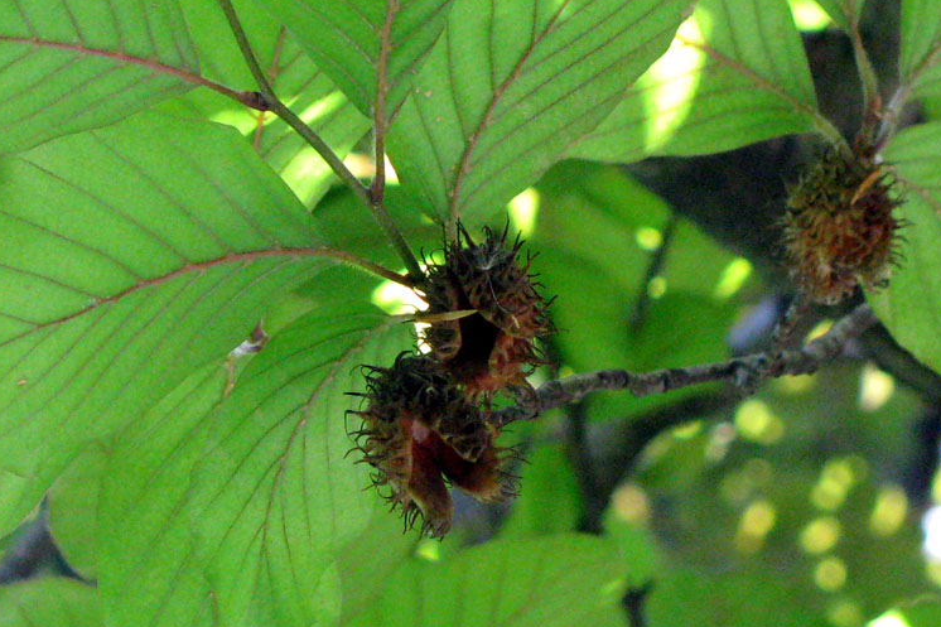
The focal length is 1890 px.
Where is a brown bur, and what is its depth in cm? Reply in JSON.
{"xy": [428, 443], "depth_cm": 22.7}
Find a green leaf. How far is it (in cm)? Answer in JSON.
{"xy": [235, 535], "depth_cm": 21.8}
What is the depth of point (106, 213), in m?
0.197
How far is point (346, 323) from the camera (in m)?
0.218
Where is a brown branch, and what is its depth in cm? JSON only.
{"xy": [696, 375], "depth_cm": 27.4}
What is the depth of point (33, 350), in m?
0.196
